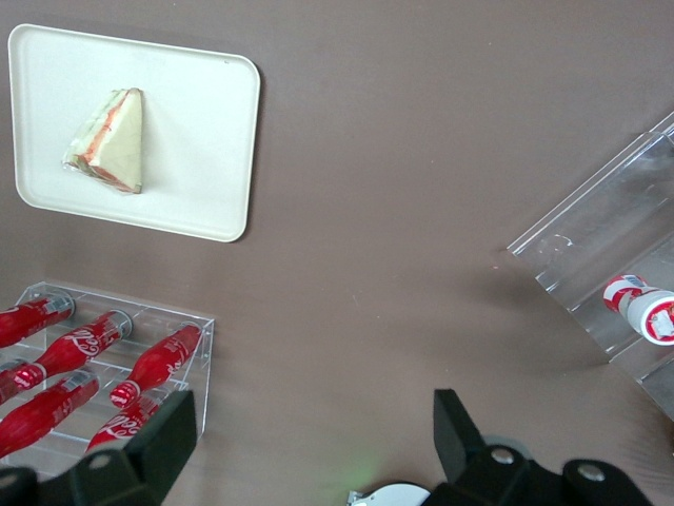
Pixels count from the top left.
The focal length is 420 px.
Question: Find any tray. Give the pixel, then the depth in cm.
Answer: 200,127, 58.6 cm

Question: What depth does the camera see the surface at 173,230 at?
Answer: Around 62.5 cm

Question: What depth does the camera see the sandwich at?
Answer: Around 53.1 cm

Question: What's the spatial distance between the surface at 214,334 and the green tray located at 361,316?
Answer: Green tray not found

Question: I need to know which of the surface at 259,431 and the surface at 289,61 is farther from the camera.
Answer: The surface at 259,431

